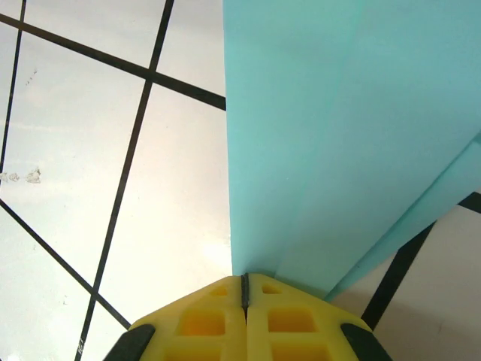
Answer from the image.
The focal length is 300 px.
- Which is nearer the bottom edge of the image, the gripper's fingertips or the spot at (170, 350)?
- the spot at (170, 350)
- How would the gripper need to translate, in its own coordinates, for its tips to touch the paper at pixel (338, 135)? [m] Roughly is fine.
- right by 0.02 m, then up by 0.05 m, then forward by 0.01 m
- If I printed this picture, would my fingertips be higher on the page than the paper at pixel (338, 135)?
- no
